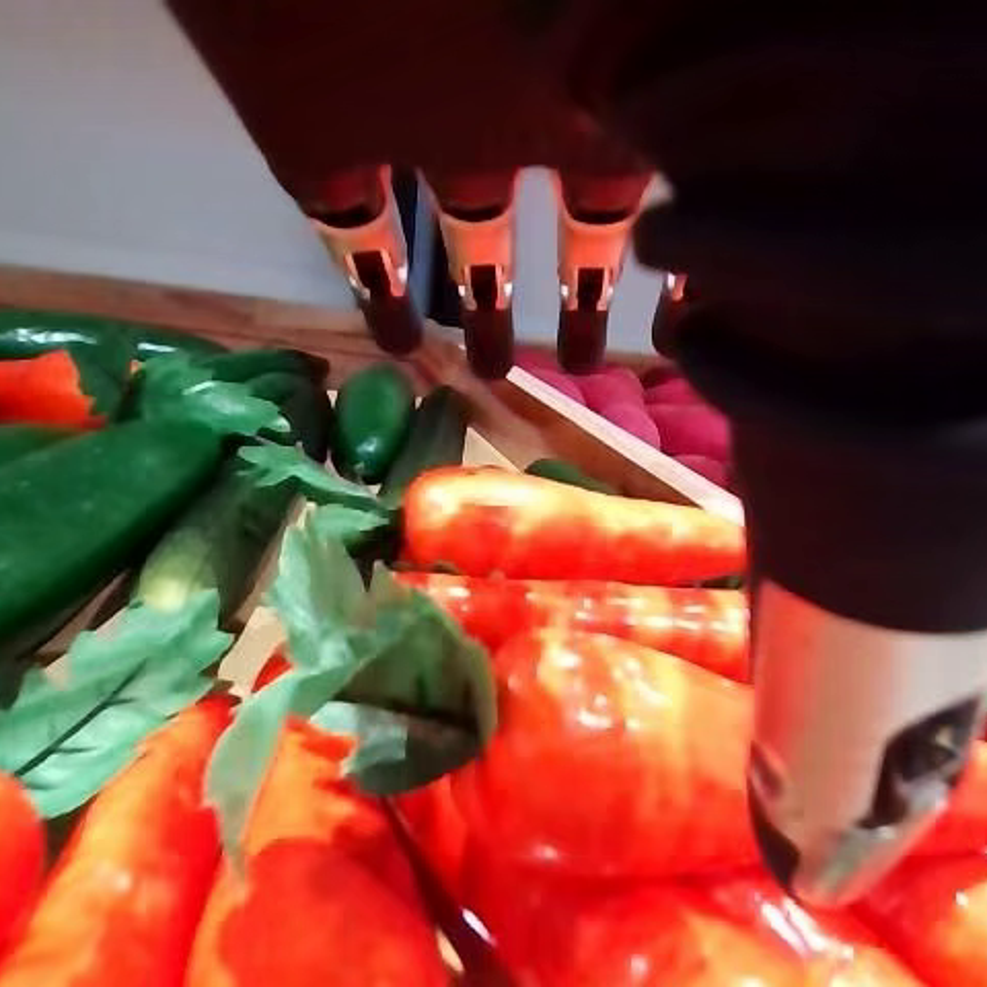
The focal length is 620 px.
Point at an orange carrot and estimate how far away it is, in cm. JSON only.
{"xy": [118, 914], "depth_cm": 9.5}
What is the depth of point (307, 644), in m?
0.108
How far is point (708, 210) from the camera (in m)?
0.055
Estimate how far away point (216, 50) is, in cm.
7.3
